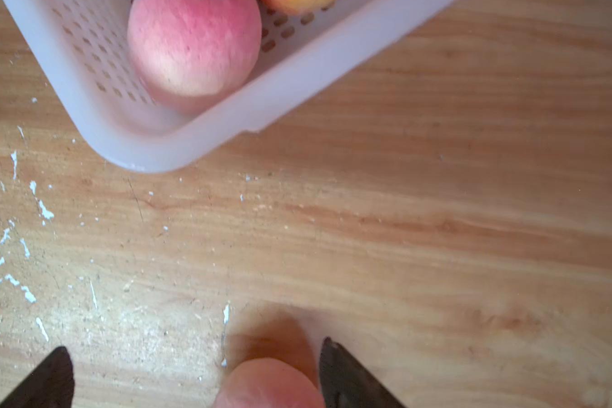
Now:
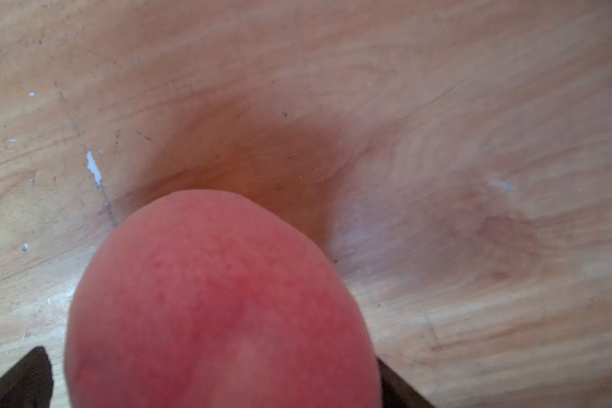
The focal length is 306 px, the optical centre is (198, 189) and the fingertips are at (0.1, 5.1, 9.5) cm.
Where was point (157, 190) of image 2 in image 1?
[253, 341]
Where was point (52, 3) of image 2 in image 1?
[245, 235]
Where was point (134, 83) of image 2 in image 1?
[266, 287]
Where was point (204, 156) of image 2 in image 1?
[284, 337]
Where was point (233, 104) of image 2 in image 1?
[308, 321]
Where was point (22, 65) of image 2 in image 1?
[216, 250]
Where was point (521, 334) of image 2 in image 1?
out of view
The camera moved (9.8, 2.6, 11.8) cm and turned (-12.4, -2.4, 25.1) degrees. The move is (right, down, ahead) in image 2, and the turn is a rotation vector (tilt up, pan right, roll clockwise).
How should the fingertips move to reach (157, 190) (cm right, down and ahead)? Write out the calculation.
Match in image 1: (253, 341)
Lens distortion: small
Without the rotation = (253, 341) rotated by (12.4, 2.4, -25.1) degrees = (304, 231)
Shift in x = 304 - 157 = 147 px
Pixels from centre = 304 - 198 = 106 px
Depth = (focal length × move right - pixels from centre × move ahead) / shift = (306 × 9.8 - 106 × 11.8) / 147 = (2998.8 - 1250.8) / 147 = 1748 / 147 = 11.9 cm
Right of the camera = (x - centre x) × depth / focal length = (157 - 198) × 11.9 / 306 = -1.6 cm
Down from the camera = (y - centre y) × depth / focal length = (190 - 189) × 11.9 / 306 = 0.0 cm
From the fingertips = (right, down, depth) - fingertips = (-1.6, 0.0, 11.9) - (0.1, 5.1, 9.5) = (-1.7, -5.1, 2.4) cm
Between the fingers? no
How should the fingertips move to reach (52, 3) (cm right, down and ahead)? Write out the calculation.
Match in image 1: (245, 235)
Lens distortion: small
Without the rotation = (245, 235) rotated by (12.4, 2.4, -25.1) degrees = (259, 143)
Shift in x = 259 - 52 = 207 px
Pixels from centre = 259 - 198 = 61 px
Depth = (focal length × move right - pixels from centre × move ahead) / shift = (306 × 9.8 - 61 × 11.8) / 207 = (2998.8 - 719.8) / 207 = 2279 / 207 = 11.0 cm
Right of the camera ≈ -5.2 cm
Down from the camera ≈ -6.2 cm
From the fingertips = (right, down, depth) - fingertips = (-5.2, -6.2, 11.0) - (0.1, 5.1, 9.5) = (-5.3, -11.3, 1.5) cm
Between the fingers? no
